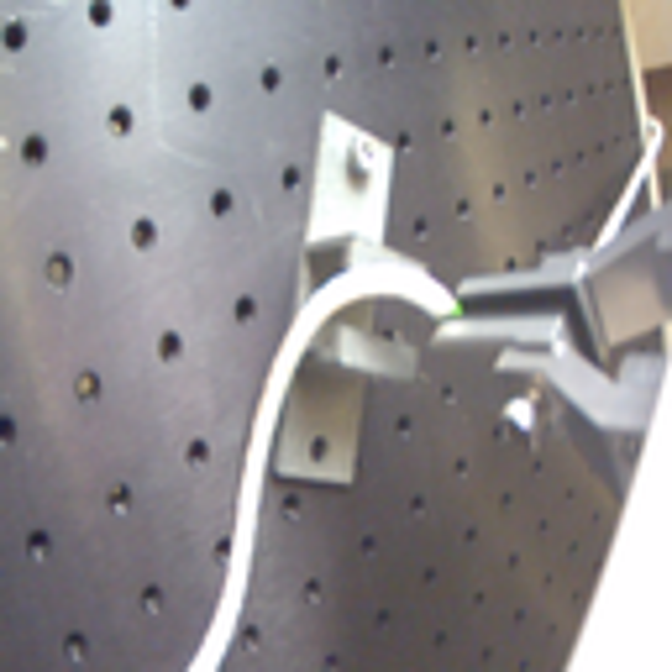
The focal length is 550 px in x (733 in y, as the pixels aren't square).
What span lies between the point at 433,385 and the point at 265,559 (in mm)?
81

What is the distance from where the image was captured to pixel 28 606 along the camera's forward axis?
0.125 meters

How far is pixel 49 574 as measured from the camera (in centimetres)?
12.9

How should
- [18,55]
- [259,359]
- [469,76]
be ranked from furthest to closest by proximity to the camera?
[469,76] > [259,359] > [18,55]

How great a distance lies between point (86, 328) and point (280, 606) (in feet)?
0.294

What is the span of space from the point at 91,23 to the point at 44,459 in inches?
3.50

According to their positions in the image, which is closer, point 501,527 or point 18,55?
point 18,55

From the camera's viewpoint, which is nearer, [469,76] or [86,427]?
[86,427]

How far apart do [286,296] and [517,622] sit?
0.563 feet

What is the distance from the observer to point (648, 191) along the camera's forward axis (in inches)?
12.58

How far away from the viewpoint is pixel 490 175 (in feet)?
0.733

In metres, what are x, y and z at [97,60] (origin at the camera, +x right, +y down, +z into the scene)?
(-0.066, -0.057, 0.133)

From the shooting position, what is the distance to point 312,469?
172 millimetres

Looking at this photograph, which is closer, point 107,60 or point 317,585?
point 107,60

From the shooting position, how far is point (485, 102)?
221 millimetres

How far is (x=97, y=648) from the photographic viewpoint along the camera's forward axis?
0.136 metres

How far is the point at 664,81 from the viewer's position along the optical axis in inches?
17.45

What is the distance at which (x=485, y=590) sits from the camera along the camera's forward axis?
230mm

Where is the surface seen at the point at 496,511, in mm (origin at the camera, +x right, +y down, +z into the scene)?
(68, 57, 231)

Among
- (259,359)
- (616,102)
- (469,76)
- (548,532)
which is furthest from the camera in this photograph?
(616,102)

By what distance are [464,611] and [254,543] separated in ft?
0.348

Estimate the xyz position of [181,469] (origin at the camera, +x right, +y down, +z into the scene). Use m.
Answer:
(-0.045, 0.028, 0.151)

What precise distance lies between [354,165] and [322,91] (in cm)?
2.1
